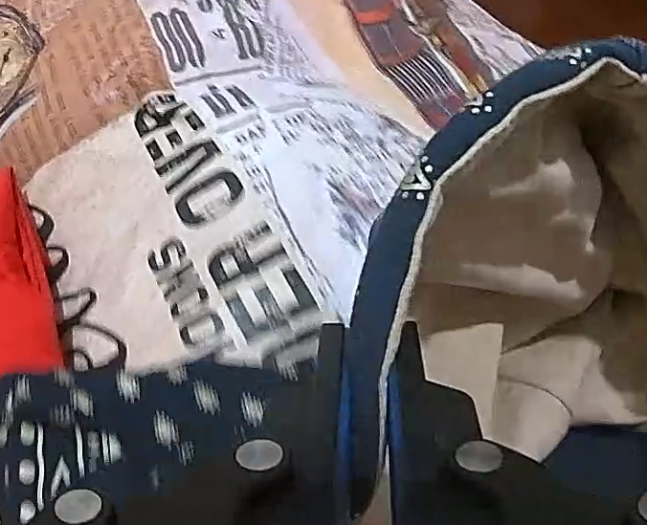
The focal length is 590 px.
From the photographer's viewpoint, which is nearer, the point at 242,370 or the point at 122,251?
the point at 242,370

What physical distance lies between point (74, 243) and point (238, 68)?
0.543 ft

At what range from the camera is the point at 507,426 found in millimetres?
193

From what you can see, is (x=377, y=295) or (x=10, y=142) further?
(x=10, y=142)

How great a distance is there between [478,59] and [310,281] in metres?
0.285

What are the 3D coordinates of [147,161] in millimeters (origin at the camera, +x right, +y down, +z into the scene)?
(-108, -60, 344)

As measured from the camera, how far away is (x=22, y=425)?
0.233 meters

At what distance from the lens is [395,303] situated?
0.110 meters

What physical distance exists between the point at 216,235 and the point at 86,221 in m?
0.093

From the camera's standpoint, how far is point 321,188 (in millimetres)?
323

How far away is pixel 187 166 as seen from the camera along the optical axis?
1.090ft

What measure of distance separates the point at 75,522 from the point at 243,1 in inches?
16.48

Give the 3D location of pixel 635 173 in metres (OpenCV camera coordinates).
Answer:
(0.093, -0.025, 0.156)

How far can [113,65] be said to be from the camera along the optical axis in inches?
14.90

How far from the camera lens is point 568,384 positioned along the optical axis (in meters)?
0.198

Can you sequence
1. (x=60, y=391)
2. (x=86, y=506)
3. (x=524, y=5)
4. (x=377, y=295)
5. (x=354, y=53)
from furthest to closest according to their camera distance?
1. (x=524, y=5)
2. (x=354, y=53)
3. (x=60, y=391)
4. (x=377, y=295)
5. (x=86, y=506)

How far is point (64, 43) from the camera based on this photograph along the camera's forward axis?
15.49 inches

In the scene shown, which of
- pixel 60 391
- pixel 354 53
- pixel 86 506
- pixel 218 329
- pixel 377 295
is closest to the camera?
pixel 86 506

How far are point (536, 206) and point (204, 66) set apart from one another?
0.959 feet

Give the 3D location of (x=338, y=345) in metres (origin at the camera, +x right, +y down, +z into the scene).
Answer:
(0.003, 0.016, 0.110)

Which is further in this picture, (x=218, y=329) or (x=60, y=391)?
(x=218, y=329)

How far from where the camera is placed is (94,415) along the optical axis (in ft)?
0.765

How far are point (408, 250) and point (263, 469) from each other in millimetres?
53
